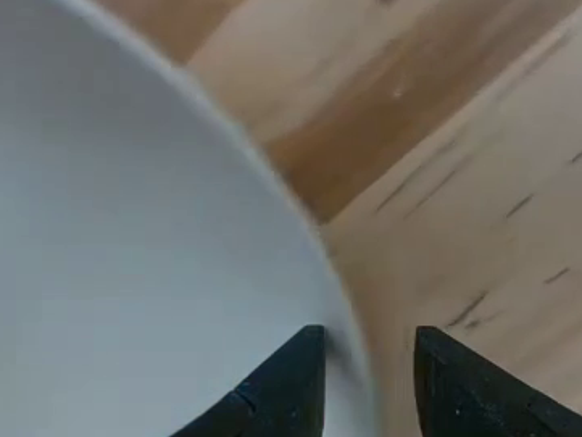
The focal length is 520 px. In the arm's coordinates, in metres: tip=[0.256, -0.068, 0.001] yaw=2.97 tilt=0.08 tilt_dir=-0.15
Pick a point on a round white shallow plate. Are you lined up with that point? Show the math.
Round white shallow plate: at (70, 265)
Going straight down, the gripper lands at: (377, 315)
Offset right in the image ~ -0.074 m
Offset up in the image ~ 0.012 m
Image right, in the arm's axes = (cos(yaw), sin(yaw)) = (cos(2.97), sin(2.97)) = (-0.985, 0.171)
Image up, in the arm's axes = (-sin(yaw), cos(yaw)) = (-0.171, -0.985)
Move = offset right * image right + offset up * image up = -0.074 * (-0.985, 0.171) + 0.012 * (-0.171, -0.985) = (0.071, -0.024) m
Goal = tip + move = (0.256, -0.068) + (0.071, -0.024) = (0.327, -0.092) m
Length of the move = sqrt(0.071**2 + (-0.024)**2) = 0.075 m
Lined up (within 0.02 m)? 0.075 >= 0.02, so no
